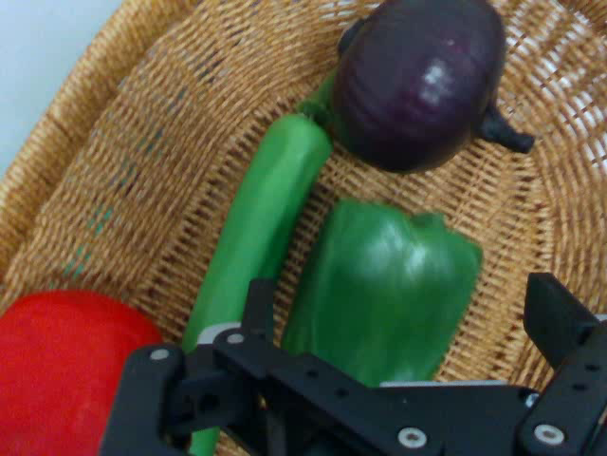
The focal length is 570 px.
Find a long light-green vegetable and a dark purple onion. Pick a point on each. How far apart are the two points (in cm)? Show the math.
Long light-green vegetable: at (262, 218), depth ≈ 25.3 cm
Dark purple onion: at (417, 81), depth ≈ 21.8 cm
Difference across the image ≈ 8.0 cm
Depth difference = 25.3 − 21.8 = 3.5 cm
Total distance = √(difference across the image² + depth difference²) = √(8.0² + 3.5²) = 8.7 cm
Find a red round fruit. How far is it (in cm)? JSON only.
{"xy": [67, 370], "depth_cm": 20.6}
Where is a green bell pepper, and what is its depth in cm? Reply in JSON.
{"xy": [390, 286], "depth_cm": 20.6}
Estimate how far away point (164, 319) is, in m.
0.28
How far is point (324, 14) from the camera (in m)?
0.29
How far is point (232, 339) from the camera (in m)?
0.14
